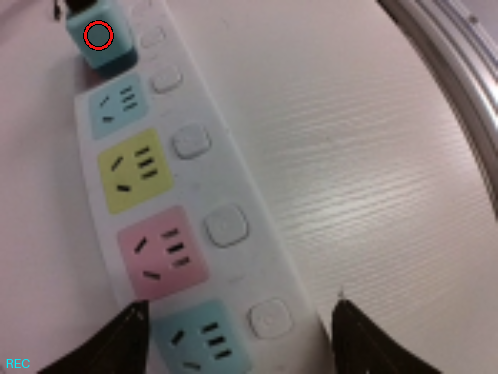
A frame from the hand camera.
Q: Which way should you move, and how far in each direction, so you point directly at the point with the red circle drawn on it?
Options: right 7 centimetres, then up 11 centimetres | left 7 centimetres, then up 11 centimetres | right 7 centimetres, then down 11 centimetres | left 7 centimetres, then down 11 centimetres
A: left 7 centimetres, then up 11 centimetres
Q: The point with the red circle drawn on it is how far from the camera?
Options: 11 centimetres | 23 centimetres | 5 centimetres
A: 11 centimetres
